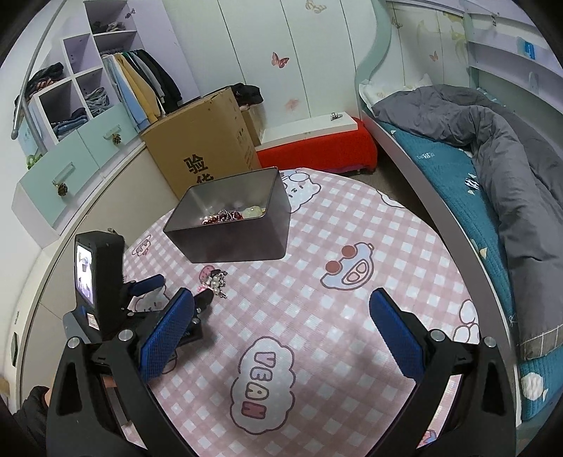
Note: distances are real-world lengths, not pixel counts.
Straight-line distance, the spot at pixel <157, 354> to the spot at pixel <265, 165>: 1378 mm.
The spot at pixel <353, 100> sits 1335 mm from the camera.
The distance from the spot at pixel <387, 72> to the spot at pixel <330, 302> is 1674 mm.
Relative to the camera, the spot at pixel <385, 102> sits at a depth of 1041 mm.
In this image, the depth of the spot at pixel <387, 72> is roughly 1119 mm.
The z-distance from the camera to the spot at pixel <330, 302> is 198 mm.
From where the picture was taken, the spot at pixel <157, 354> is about 64 mm away.
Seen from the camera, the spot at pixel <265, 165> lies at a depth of 1361 mm.
